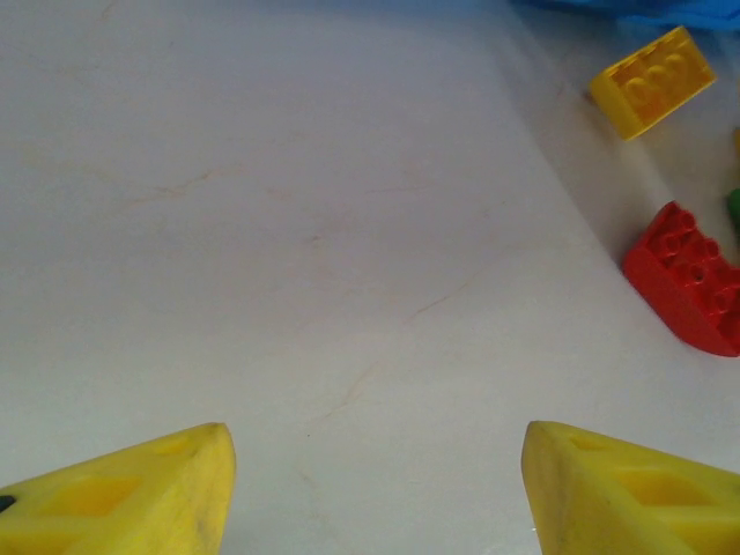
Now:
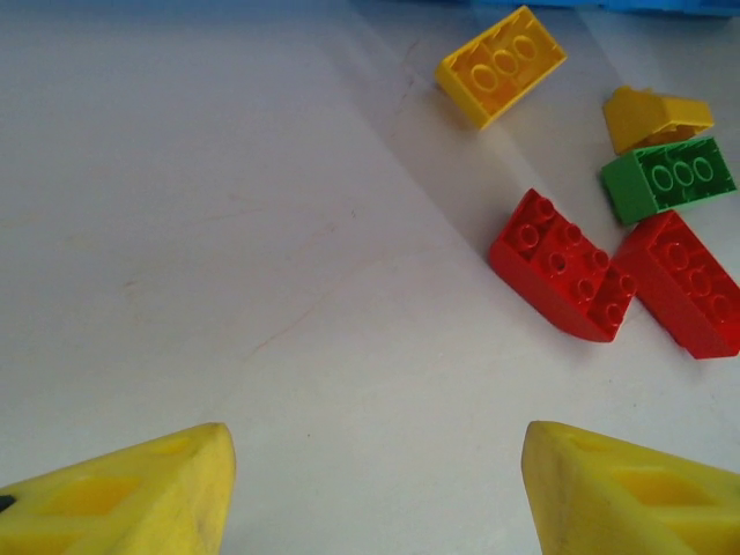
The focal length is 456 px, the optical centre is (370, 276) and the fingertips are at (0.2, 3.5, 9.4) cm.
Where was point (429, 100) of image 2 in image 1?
[577, 107]
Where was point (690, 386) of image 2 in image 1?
out of view
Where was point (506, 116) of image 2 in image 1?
[652, 130]
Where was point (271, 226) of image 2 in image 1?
[434, 204]
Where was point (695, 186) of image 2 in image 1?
out of view
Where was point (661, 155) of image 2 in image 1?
out of view
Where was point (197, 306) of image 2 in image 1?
[369, 267]
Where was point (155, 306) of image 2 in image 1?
[335, 262]
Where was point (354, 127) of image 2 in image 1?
[510, 124]
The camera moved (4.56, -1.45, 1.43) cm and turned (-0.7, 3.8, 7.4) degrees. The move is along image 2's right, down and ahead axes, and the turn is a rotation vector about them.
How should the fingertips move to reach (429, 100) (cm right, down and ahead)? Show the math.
Match in image 1: (577, 107)
Lens distortion: small
Corrected for the turn = (577, 107) rotated by (0.7, -3.8, -7.4) degrees = (519, 82)
Shift in x = 519 − 429 = 90 px
Pixels from centre = 519 − 370 = 149 px
Depth = (focal length × move right − pixels from centre × move ahead) / shift = (456 × 4.56 − 149 × 1.43) / 90 = (2079.36 − 213.07) / 90 = 1866.29 / 90 = 20.7 cm
Right of the camera = (x − centre x) × depth / focal length = (429 − 370) × 20.7 / 456 = 2.7 cm
Down from the camera = (y − centre y) × depth / focal length = (100 − 276) × 20.7 / 456 = -8.0 cm
Offset = (right, down, depth) − fingertips = (2.7, -8.0, 20.7) − (0.2, 3.5, 9.4) = (2.5, -11.5, 11.3) cm
Between the fingers? no
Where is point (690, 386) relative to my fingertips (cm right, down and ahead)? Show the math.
Match in image 1: out of view, so can't triangulate
Estimated depth ≈ 21.5 cm
Right of the camera ≈ 15.3 cm
Down from the camera ≈ 5.3 cm
Offset = (right, down, depth) − fingertips = (15.3, 5.3, 21.5) − (0.2, 3.5, 9.4) = (15.1, 1.8, 12.1) cm
Between the fingers? no
